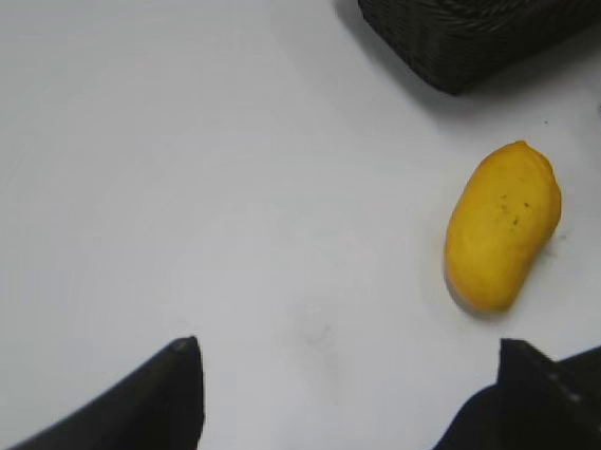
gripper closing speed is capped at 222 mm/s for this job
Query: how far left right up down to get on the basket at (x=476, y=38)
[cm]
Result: 9.0 right, 7.4 up
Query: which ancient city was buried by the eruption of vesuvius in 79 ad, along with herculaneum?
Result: pompeii
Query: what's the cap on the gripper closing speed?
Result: 222 mm/s
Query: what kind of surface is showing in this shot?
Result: a plain white tabletop
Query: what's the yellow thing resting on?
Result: the yellow thing is resting on the white surface.
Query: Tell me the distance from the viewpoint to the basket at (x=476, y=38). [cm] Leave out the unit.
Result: 35.7
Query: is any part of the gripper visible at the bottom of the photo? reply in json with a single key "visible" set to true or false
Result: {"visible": true}
